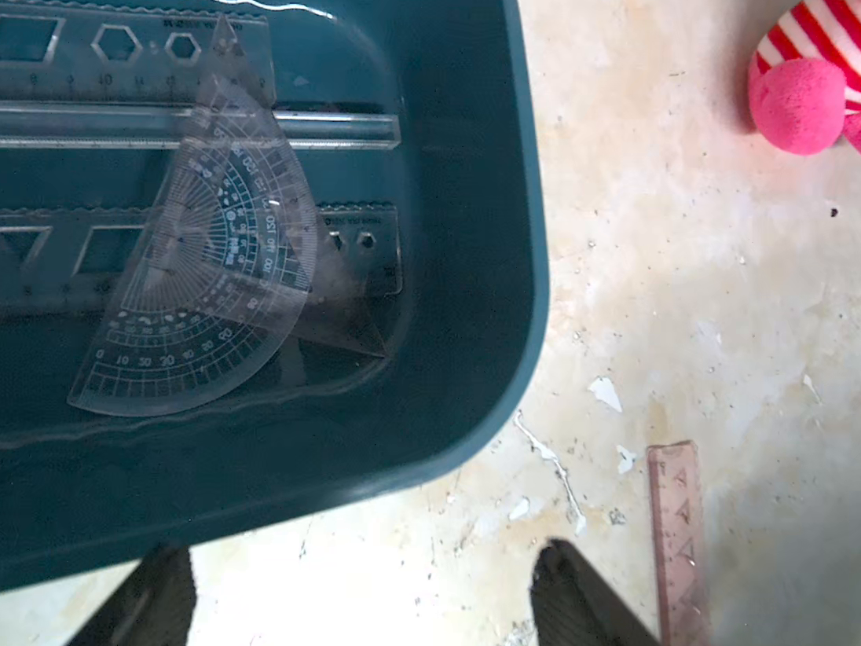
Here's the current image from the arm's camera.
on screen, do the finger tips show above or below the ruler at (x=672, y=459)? below
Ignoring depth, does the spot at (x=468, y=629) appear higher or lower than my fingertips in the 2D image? lower
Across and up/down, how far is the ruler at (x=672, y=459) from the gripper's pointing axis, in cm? right: 14.1; down: 10.0
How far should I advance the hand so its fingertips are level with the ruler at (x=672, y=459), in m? 0.121
